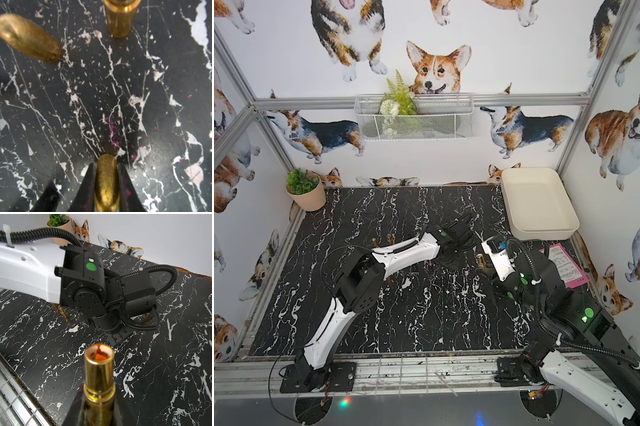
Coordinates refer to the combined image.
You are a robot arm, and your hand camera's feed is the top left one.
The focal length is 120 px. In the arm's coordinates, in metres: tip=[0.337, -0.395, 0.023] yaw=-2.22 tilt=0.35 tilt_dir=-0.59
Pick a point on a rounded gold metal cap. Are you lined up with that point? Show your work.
Rounded gold metal cap: pixel (106, 183)
Going straight down, the gripper lands at: (109, 170)
Gap right in the picture: about -0.001 m
Gap up in the picture: about 0.006 m (measured parallel to the ground, though from here the point appears below the landing spot)
Picture right, in the arm's axes = (cos(yaw), sin(yaw)) = (cos(-2.22), sin(-2.22)) = (-0.605, -0.797)
Picture up, in the arm's axes = (-sin(yaw), cos(yaw)) = (0.797, -0.605)
Move = gap right * picture right + gap up * picture up = -0.001 * (-0.605, -0.797) + 0.006 * (0.797, -0.605) = (0.005, -0.003) m
Target = tip + move = (0.337, -0.395) + (0.005, -0.003) = (0.342, -0.398) m
Distance to move = sqrt(0.005^2 + (-0.003)^2) = 0.006 m
Lined up (within 0.02 m)? 0.006 < 0.02, so yes
